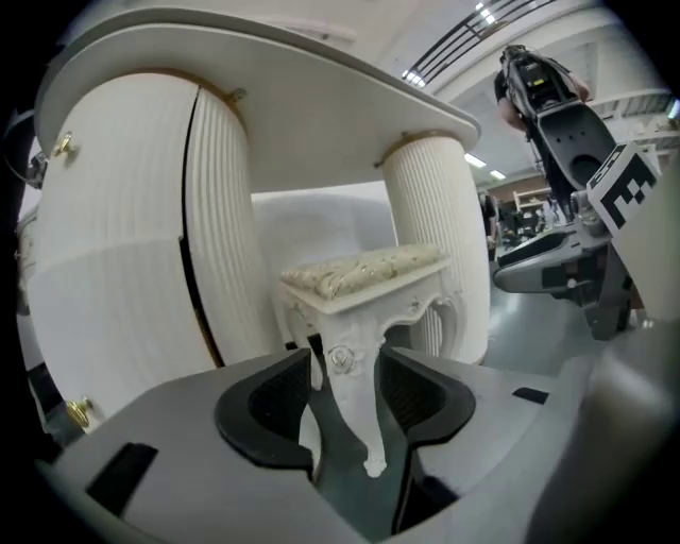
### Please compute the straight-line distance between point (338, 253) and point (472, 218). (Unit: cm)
Best guess: 49.8 centimeters.

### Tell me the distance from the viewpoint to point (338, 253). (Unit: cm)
68.4 centimeters, roughly.

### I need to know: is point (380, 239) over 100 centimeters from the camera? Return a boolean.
false

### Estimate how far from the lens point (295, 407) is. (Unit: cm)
It's roughly 7.1 centimeters from the lens.

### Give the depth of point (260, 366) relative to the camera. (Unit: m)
0.063 meters.

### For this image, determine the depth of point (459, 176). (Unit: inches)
It's about 12.3 inches away.

